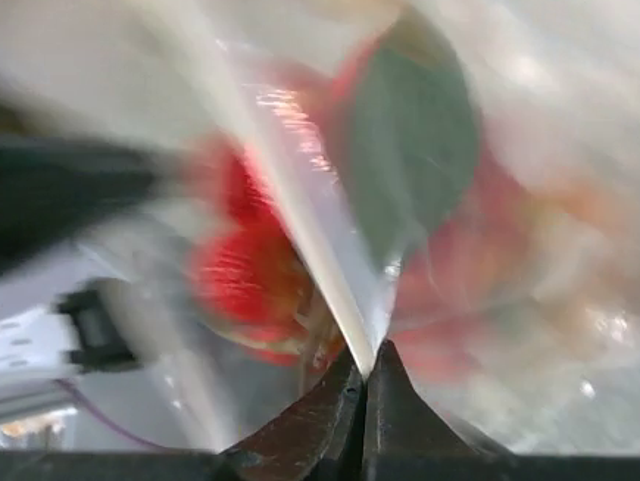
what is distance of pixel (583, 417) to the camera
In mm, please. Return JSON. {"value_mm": 360}
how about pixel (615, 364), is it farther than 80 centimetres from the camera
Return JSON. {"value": false}
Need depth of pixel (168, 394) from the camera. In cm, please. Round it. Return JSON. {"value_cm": 72}
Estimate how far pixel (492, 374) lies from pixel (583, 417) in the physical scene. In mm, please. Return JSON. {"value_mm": 71}
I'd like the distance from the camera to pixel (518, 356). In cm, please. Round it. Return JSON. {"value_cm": 39}
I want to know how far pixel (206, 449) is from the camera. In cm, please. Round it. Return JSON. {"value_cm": 67}
